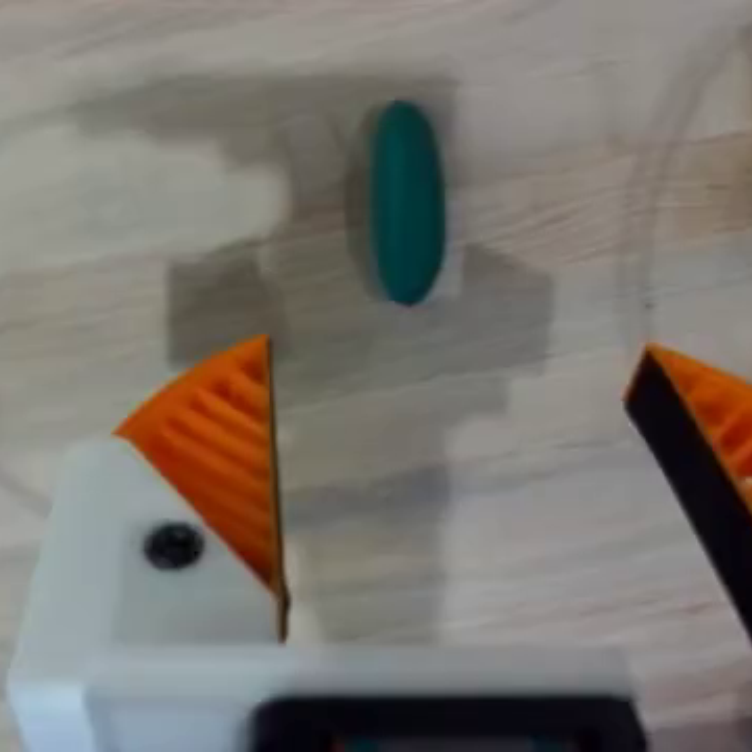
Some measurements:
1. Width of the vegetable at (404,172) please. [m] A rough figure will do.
0.03 m.
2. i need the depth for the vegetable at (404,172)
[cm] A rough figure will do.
34 cm.
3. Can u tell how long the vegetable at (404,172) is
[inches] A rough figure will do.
3 in.
